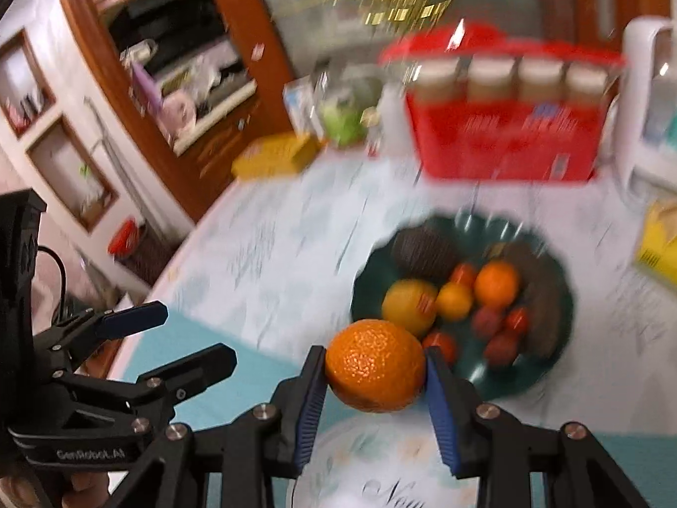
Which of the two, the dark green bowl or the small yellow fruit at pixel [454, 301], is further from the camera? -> Farther: the dark green bowl
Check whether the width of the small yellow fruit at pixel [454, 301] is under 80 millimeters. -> Yes.
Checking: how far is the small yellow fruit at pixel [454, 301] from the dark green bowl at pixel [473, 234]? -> Straight line: 111 millimeters.
